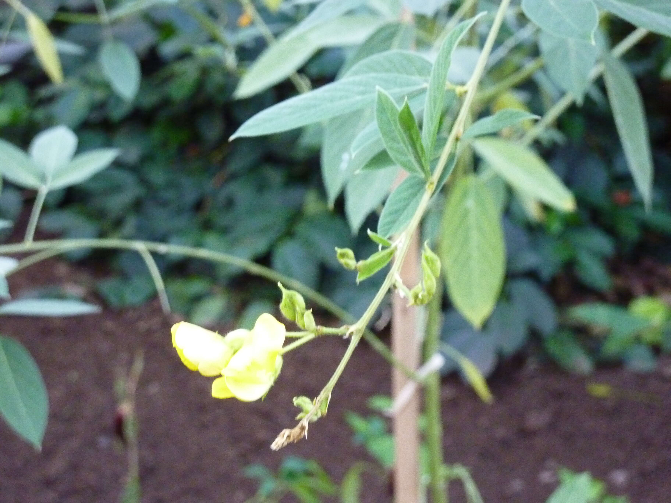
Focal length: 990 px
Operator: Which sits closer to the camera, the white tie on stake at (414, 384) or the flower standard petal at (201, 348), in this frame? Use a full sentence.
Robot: Measured from the camera, the closer of the white tie on stake at (414, 384) and the flower standard petal at (201, 348) is the flower standard petal.
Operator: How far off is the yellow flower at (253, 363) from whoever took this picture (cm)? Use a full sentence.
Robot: From the lens, the yellow flower at (253, 363) is about 27 cm away.
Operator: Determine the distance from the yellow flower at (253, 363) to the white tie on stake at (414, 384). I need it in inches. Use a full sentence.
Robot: A straight line from the yellow flower at (253, 363) to the white tie on stake at (414, 384) would be 11 in long.
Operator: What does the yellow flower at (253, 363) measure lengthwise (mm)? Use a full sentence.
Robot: The longest measurement of the yellow flower at (253, 363) is around 25 mm.
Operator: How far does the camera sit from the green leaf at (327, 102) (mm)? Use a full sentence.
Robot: The estimated depth of the green leaf at (327, 102) from the camera is 322 mm.
